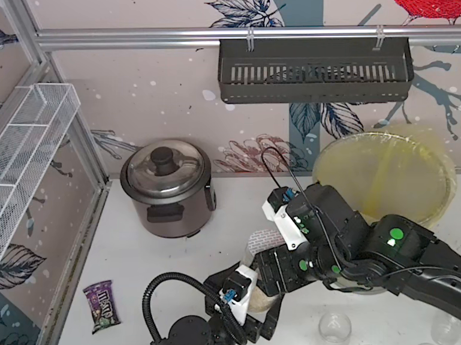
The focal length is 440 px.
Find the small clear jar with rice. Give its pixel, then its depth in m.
(334, 327), 0.848 m
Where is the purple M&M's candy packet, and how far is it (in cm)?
(104, 313), 95.0 cm
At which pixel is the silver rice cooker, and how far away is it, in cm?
(167, 182), 99.4 cm
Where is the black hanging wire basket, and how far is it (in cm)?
(339, 70), 108.4 cm
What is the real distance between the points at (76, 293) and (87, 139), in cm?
41.7
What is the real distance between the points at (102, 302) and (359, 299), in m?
0.57
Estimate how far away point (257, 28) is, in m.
0.95
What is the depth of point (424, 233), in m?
0.51
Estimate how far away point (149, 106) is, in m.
1.11
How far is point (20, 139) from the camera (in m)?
0.87
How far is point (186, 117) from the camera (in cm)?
114.0
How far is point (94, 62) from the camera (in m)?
1.03
